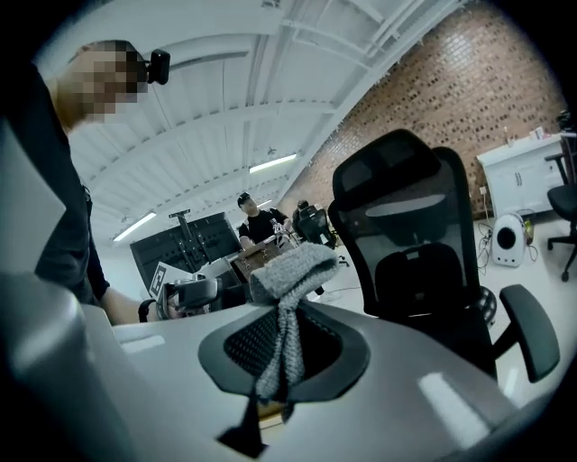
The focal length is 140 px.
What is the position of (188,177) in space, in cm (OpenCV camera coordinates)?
(-205.0, -109.8, 230.3)

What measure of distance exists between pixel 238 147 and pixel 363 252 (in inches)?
111.00

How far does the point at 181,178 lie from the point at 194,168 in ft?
1.138

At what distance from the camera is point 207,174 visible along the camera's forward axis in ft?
8.535

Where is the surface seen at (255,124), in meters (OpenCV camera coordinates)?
(-0.584, -1.824, 1.961)

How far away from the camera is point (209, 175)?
8.723 ft

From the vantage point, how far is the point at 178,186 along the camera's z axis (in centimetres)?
233.8

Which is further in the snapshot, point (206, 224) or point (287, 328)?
point (206, 224)

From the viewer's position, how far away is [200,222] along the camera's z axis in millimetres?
1483

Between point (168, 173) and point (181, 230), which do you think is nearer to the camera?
point (181, 230)

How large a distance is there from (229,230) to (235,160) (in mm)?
1844

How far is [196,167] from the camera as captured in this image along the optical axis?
2.171 m

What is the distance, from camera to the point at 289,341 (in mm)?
84

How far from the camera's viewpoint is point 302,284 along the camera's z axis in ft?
0.329

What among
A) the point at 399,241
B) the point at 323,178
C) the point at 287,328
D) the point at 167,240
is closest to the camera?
the point at 287,328

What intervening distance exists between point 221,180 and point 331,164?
2.678 meters

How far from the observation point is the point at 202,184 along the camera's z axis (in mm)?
2798

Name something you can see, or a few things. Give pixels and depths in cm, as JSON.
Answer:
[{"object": "grey knitted cloth", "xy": [290, 268], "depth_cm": 10.0}]
